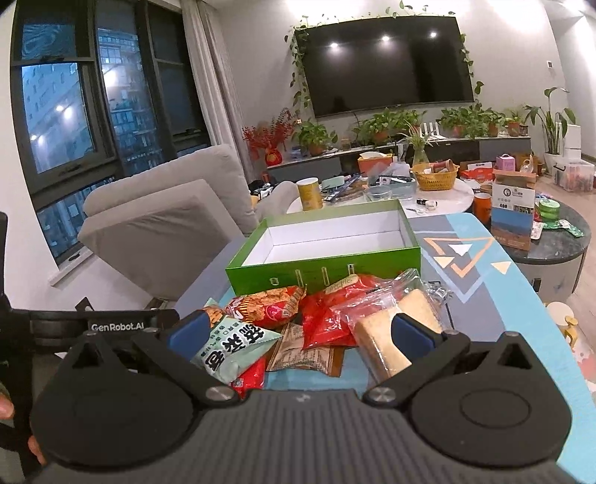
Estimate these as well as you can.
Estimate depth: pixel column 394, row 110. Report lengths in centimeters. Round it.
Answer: 221 centimeters
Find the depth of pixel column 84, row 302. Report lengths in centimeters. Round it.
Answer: 93 centimeters
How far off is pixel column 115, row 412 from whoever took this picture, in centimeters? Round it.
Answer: 4 centimeters
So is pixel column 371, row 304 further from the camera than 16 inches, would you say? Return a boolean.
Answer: False
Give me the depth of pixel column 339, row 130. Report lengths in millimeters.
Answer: 2417 millimeters
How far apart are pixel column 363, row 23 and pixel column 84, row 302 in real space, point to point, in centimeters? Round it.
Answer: 292 centimeters
